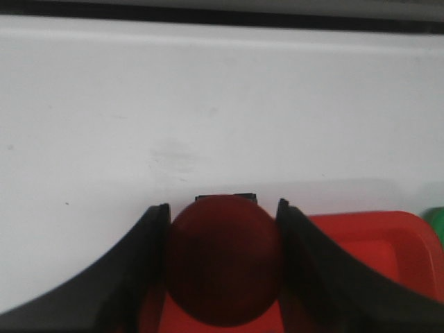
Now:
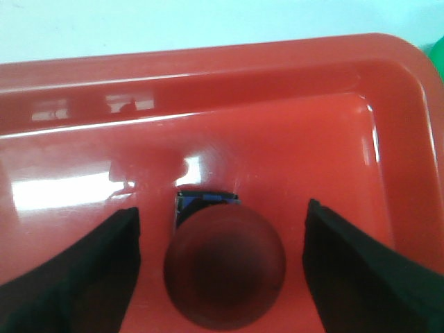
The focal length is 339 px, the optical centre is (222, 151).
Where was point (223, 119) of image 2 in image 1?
hidden
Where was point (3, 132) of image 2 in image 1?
hidden
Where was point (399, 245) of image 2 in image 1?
out of view
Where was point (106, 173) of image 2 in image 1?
hidden
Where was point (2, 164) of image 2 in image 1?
hidden
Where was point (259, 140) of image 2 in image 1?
hidden
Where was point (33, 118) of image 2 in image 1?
hidden
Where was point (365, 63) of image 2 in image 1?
[391, 228]
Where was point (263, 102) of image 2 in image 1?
hidden
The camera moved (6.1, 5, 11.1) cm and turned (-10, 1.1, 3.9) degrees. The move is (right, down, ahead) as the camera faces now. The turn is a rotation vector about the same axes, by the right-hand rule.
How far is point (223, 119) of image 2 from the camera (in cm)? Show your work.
Match in image 1: hidden, so can't triangulate
Depth ≈ 18.8 cm
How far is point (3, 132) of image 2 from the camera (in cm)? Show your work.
Match in image 1: hidden, so can't triangulate
Depth ≈ 16.5 cm
